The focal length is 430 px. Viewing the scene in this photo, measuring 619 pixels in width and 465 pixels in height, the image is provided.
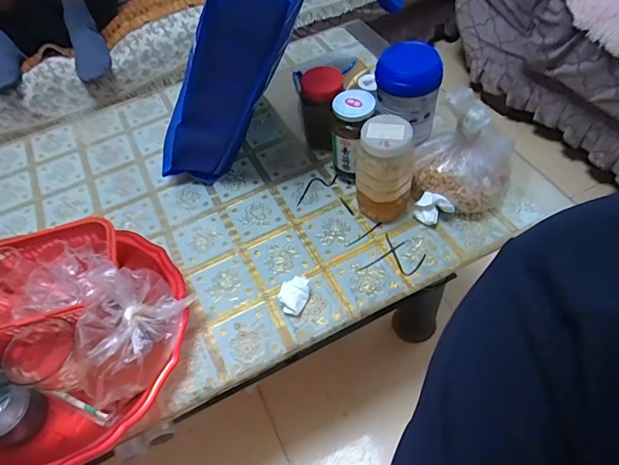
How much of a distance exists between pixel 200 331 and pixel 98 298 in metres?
0.14

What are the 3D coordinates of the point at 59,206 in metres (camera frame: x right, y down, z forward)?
(-0.468, -0.048, 0.809)

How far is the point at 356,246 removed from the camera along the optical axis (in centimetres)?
68.2

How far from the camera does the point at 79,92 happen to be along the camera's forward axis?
1.30m

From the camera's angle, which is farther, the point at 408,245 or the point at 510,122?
the point at 510,122

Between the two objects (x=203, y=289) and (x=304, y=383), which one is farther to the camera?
(x=304, y=383)

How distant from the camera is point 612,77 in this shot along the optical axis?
3.510ft

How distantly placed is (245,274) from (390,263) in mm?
226

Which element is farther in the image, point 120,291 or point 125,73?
point 125,73

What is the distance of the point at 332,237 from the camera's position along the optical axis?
697 millimetres

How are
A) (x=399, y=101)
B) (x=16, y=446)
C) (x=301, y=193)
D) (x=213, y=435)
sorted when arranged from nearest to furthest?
(x=16, y=446) < (x=399, y=101) < (x=301, y=193) < (x=213, y=435)

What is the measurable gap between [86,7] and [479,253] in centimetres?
130.7

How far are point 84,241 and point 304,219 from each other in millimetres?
344

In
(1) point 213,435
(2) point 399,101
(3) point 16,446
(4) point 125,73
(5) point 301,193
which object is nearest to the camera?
(3) point 16,446

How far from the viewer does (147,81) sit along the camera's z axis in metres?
1.35

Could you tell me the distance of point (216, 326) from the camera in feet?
2.04

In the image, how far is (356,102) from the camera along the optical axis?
0.67m

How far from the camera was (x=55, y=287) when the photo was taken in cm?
61.9

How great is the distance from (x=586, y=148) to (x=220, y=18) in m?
1.14

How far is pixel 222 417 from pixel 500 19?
1.39 meters

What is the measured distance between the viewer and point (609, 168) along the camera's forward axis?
3.935 feet

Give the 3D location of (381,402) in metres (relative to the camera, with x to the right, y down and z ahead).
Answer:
(0.173, 0.409, 1.017)

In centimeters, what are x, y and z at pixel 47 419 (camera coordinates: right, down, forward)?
(-34.2, 24.3, 55.7)
